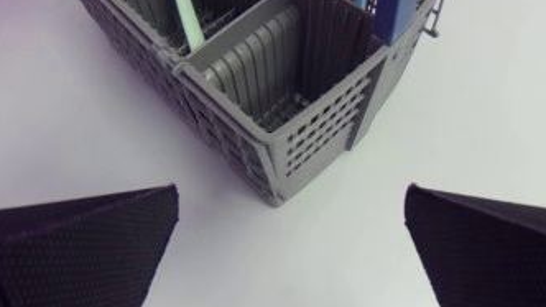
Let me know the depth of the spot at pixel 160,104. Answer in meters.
0.274

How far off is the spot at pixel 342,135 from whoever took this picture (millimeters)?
207

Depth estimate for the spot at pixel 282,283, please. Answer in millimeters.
223

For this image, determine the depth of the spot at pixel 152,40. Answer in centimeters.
15.1

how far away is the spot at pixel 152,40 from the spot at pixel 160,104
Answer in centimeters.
12.8

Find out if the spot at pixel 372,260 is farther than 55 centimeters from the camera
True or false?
False

